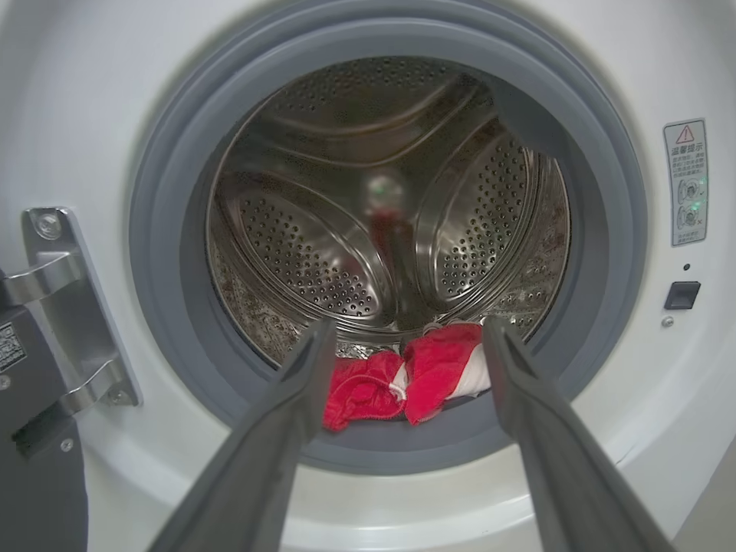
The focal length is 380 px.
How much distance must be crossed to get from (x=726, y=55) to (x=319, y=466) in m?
0.373

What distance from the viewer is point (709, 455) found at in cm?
28.0

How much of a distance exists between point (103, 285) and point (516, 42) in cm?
26.5

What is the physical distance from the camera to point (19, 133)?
18.8 centimetres

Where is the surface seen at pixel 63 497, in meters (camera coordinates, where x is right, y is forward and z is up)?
(-0.170, 0.218, -0.124)

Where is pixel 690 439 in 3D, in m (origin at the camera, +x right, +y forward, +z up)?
(0.263, 0.270, -0.135)

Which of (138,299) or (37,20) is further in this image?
(138,299)

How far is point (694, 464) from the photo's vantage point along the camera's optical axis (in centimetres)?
28.3

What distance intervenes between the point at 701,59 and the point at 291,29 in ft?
0.695

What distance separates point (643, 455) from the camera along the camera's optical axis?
0.903ft

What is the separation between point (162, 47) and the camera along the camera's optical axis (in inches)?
6.92

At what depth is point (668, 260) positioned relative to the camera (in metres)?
0.224

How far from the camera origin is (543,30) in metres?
0.170

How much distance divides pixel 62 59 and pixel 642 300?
0.360 m

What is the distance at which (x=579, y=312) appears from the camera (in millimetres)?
262

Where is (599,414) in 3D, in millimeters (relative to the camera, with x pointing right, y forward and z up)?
(188, 281, -113)

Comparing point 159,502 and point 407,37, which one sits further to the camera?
point 159,502

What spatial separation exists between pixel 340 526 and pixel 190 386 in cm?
18.0

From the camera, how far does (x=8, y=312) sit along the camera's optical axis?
19.0 centimetres

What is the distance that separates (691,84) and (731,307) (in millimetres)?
157

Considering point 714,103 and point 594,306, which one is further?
point 594,306
